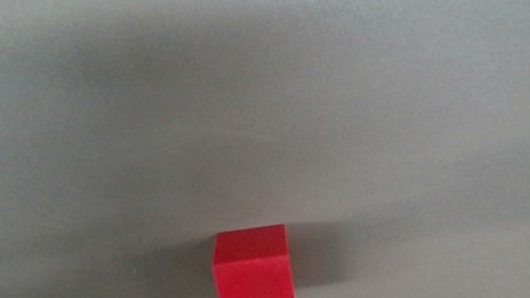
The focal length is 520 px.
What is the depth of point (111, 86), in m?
0.233
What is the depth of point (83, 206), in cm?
25.5
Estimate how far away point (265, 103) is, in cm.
23.9
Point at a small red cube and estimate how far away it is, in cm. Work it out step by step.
Location: (254, 282)
Edges: (216, 281), (291, 271)
Apparent size = sqrt((291 - 216)^2 + (281 - 271)^2) = 76 px
Real size: about 3.5 cm
Depth = focal length * real size / apparent size = 520 * 3.5 / 76 = 23.9 cm
